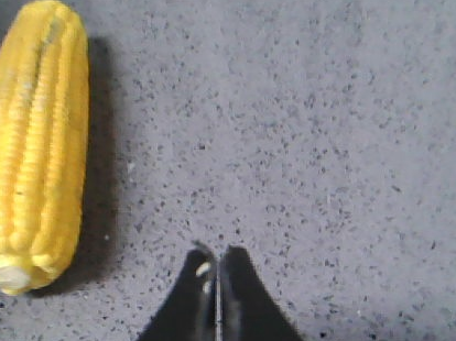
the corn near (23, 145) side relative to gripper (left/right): Left
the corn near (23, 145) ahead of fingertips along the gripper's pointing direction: 4.0 in
